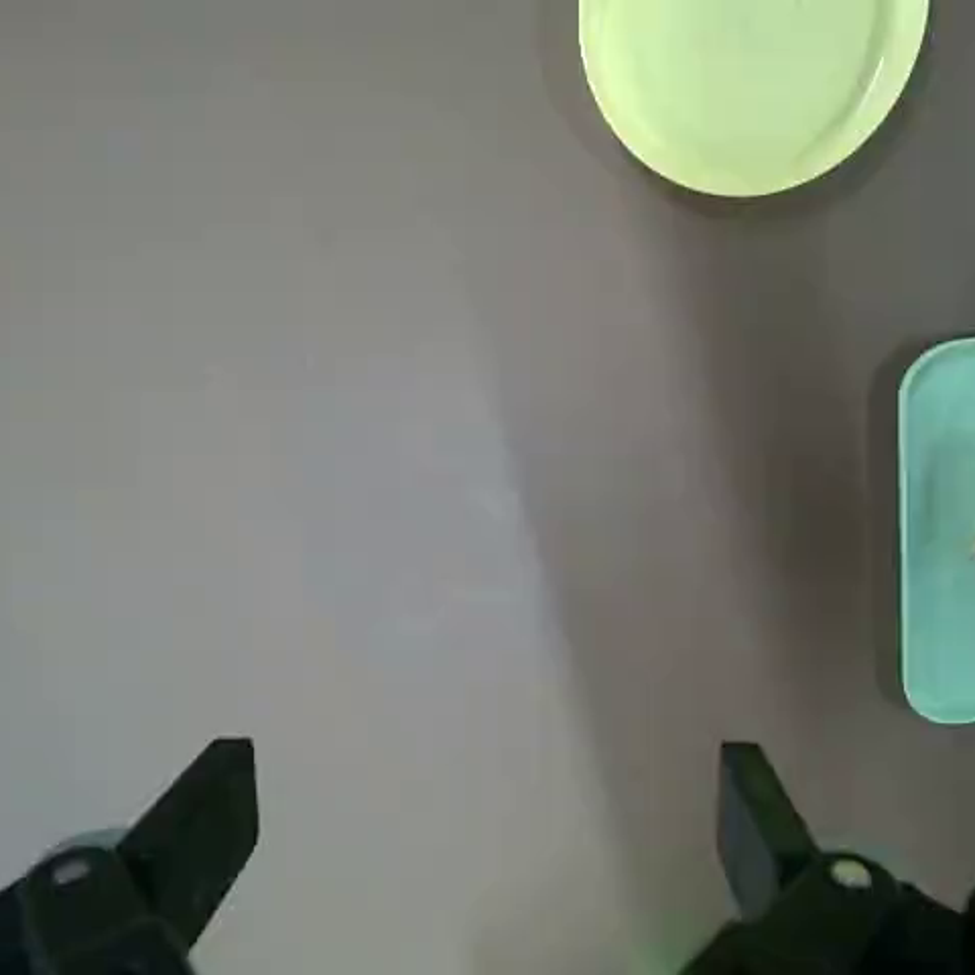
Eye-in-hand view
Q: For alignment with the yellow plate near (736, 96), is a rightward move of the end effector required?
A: Yep
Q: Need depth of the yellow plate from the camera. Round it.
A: Approx. 45 cm
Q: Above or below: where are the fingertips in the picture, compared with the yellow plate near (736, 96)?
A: Below
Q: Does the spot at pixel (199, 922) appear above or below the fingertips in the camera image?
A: Below
